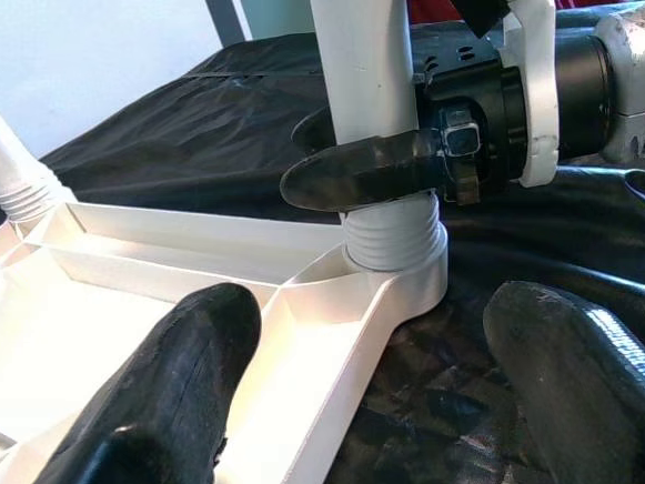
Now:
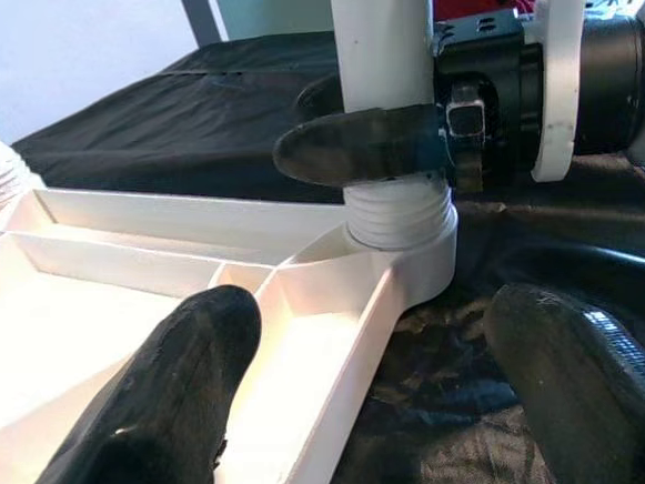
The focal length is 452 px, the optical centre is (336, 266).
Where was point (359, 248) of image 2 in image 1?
[356, 268]
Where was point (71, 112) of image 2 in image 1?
[102, 118]
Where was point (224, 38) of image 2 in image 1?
[248, 36]
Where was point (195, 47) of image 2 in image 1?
[219, 47]
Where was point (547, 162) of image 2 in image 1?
moved
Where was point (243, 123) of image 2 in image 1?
[262, 130]
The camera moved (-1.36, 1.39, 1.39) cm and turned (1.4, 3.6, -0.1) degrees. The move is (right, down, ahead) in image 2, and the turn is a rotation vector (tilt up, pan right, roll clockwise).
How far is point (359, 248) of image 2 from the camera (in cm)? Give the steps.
In image 1: (356, 268)
Lens distortion: small
Corrected for the turn = (356, 268) rotated by (-1.4, -3.6, 0.1) degrees = (328, 279)
Shift in x = 328 - 359 = -31 px
Pixels from centre = 328 - 336 = -8 px
Depth = (focal length * move right - pixels from centre * move ahead) / shift = (452 * (-1.36) - (-8) * 1.39) / (-31) = (-614.72 - (-11.12)) / (-31) = -603.6 / (-31) = 19.5 cm
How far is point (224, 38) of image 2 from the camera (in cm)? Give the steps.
In image 1: (248, 36)
Lens distortion: small
Corrected for the turn = (248, 36) rotated by (-1.4, -3.6, 0.1) degrees = (220, 46)
Shift in y = 46 - 38 = 8 px, too small to triangulate
Estimated depth ~ 91.1 cm
